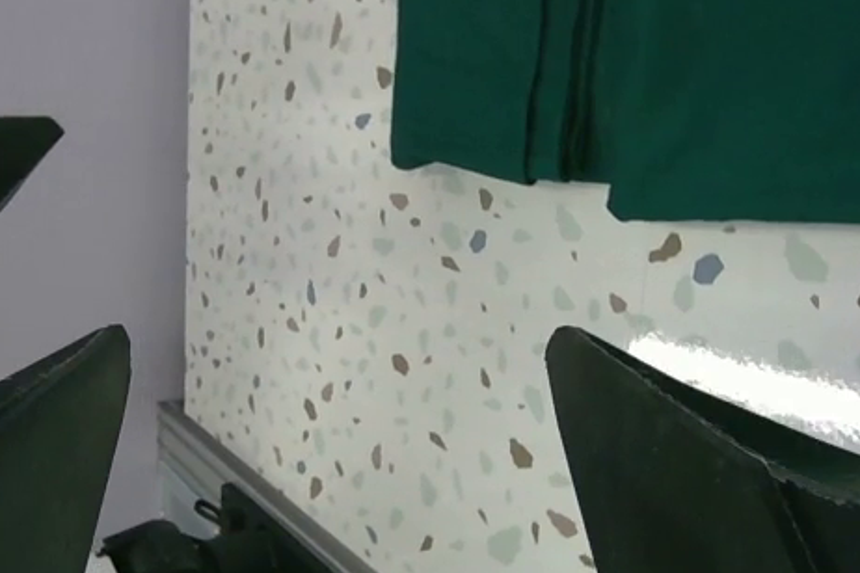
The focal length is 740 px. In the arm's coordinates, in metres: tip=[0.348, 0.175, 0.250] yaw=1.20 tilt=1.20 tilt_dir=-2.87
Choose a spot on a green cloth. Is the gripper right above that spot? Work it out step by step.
Green cloth: pixel (663, 0)
Spot straight below the gripper: (855, 287)
Offset right in the image ≈ -0.059 m
Offset up in the image ≈ 0.118 m
Image right, in the arm's axes = (cos(yaw), sin(yaw)) = (cos(1.20), sin(1.20)) = (0.362, 0.932)
Image up, in the arm's axes = (-sin(yaw), cos(yaw)) = (-0.932, 0.362)
Move = offset right × image right + offset up × image up = -0.059 × (0.362, 0.932) + 0.118 × (-0.932, 0.362) = (-0.131, -0.012) m
New position = tip + move = (0.348, 0.175) + (-0.131, -0.012) = (0.217, 0.163) m
Distance to move = √((-0.131)² + (-0.012)²) = 0.132 m
Lined up (within 0.02 m)? 0.132 ≥ 0.02, so no
